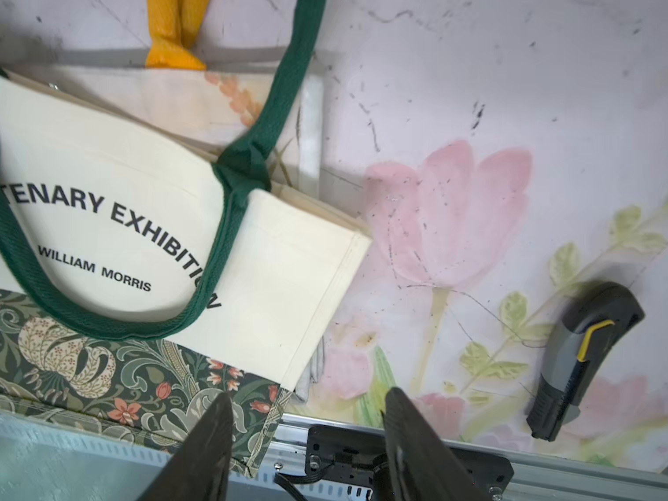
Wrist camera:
TCP advance needed to reach the box cutter (mm) = 90
the box cutter left/right of gripper = right
